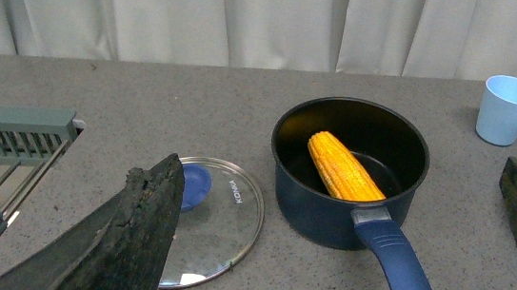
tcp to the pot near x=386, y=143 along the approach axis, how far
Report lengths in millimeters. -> Something like 308 mm.
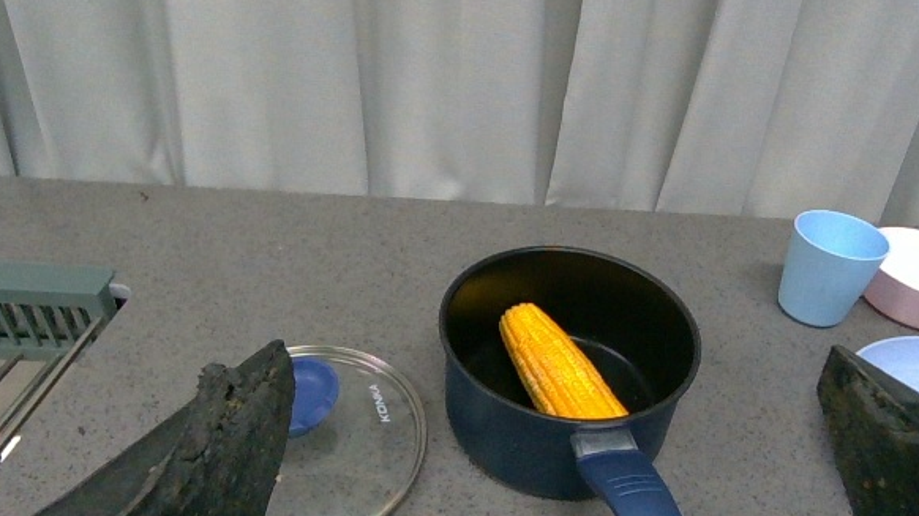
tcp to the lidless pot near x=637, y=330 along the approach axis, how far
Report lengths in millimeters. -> Something like 302 mm.
